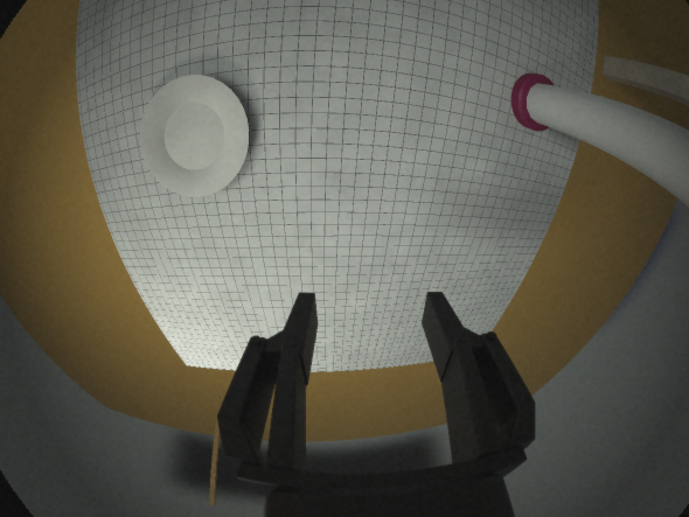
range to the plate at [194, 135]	266mm
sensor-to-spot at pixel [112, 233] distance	333mm
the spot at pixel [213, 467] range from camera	1621mm
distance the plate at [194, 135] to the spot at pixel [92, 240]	1523mm
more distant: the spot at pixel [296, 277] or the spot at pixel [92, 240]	the spot at pixel [92, 240]
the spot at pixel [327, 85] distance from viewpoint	255mm
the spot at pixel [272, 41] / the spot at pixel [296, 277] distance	348mm
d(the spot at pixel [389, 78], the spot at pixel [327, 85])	74mm
